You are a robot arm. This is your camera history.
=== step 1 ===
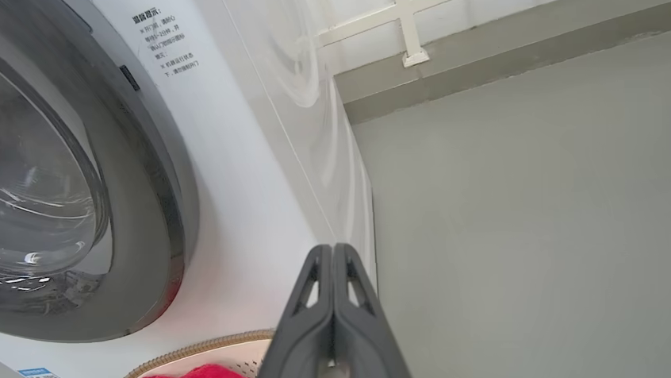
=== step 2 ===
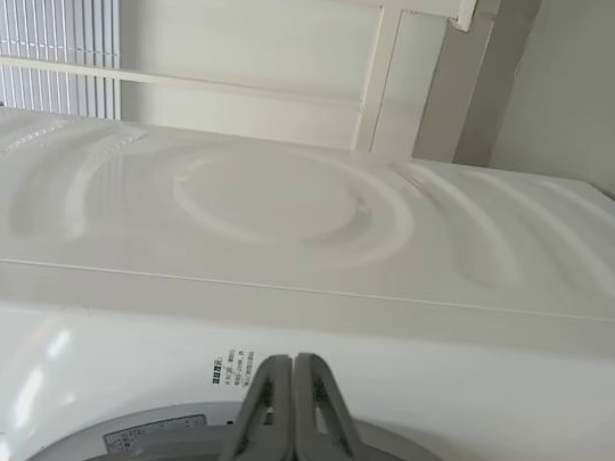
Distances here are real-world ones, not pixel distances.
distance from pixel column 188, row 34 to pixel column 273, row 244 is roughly 81 cm
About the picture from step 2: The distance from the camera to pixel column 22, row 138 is 61 cm.
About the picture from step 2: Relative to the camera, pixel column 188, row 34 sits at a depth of 113 cm.
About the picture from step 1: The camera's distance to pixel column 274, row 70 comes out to 39 cm.
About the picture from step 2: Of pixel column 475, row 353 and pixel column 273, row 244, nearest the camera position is pixel column 475, row 353.
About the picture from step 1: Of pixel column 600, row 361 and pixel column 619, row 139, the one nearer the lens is pixel column 600, row 361.
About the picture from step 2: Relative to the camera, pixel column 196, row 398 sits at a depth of 38 cm.
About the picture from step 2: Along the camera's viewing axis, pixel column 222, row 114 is 120 cm out.
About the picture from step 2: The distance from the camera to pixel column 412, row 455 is 39 cm.
